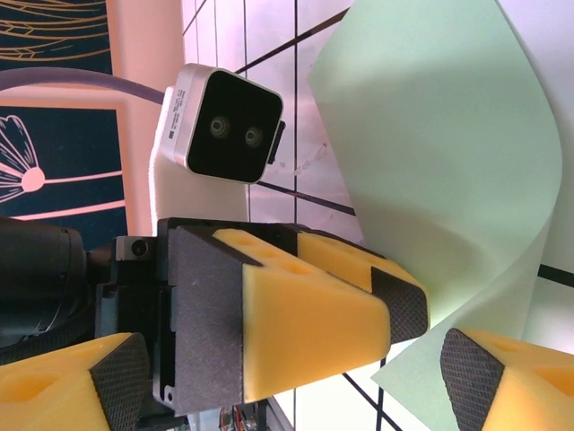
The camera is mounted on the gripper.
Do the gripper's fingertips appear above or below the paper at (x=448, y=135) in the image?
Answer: below
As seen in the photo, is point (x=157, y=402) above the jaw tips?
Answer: no
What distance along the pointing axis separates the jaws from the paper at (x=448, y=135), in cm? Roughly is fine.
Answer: 6 cm
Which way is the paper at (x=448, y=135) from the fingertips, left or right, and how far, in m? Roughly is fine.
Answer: 0.06 m to the right
